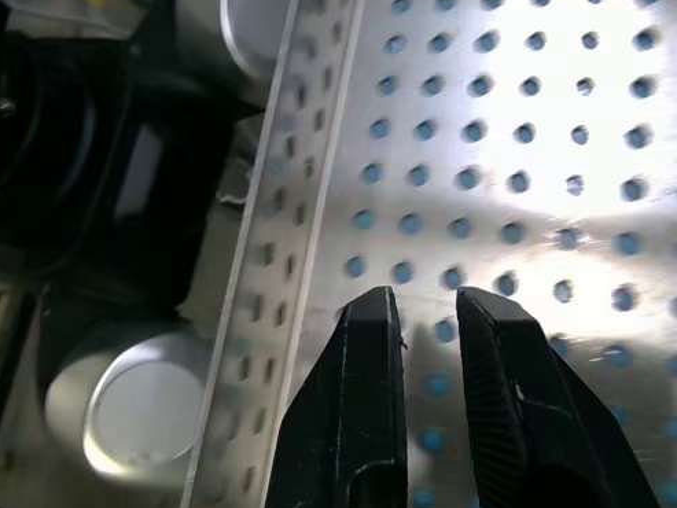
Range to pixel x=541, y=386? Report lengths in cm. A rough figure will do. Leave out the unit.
7

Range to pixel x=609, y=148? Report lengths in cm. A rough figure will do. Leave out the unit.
14

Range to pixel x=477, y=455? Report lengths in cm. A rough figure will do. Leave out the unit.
8

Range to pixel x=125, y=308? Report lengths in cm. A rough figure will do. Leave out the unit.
31

